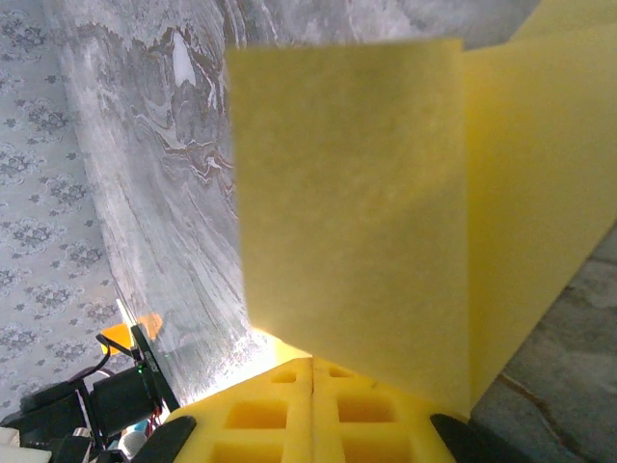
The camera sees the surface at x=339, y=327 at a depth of 7.8 centimeters.
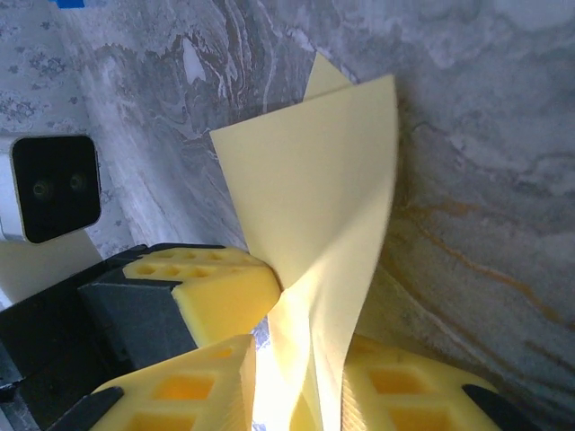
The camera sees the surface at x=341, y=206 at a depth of 9.3 centimeters.
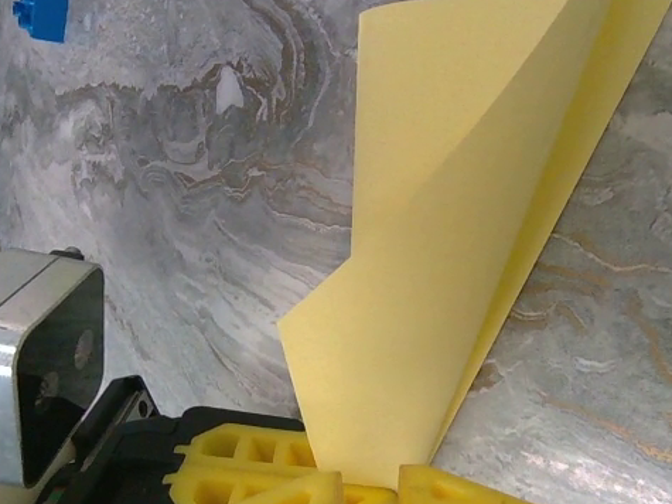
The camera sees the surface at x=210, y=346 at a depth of 25.4 centimeters.
